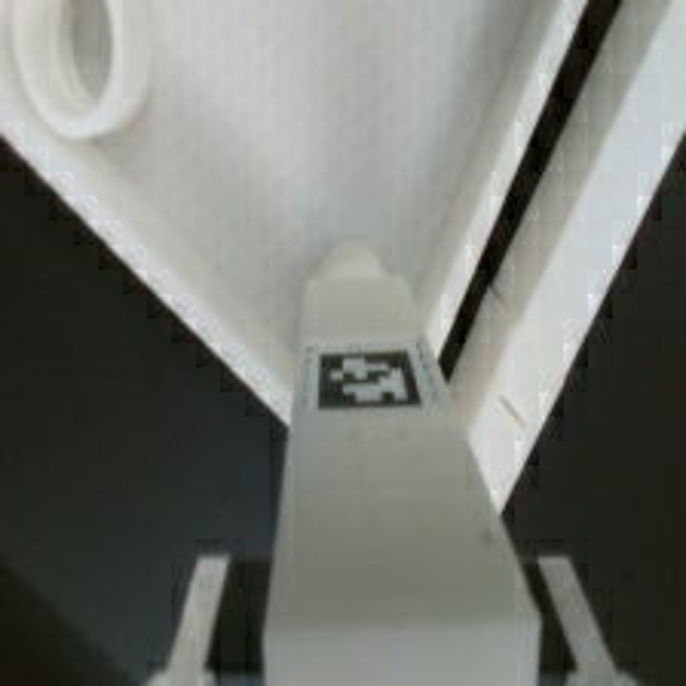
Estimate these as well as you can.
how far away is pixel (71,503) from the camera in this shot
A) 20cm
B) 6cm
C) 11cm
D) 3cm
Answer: A)
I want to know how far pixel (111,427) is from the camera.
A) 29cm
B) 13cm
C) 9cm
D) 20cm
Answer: D)
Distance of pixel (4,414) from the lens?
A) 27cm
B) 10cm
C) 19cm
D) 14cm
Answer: C)
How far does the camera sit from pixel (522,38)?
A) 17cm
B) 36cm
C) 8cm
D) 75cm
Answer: A)
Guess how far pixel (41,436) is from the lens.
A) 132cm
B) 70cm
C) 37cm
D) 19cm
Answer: D)
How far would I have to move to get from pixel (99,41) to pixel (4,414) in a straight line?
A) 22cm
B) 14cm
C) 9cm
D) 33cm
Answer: C)
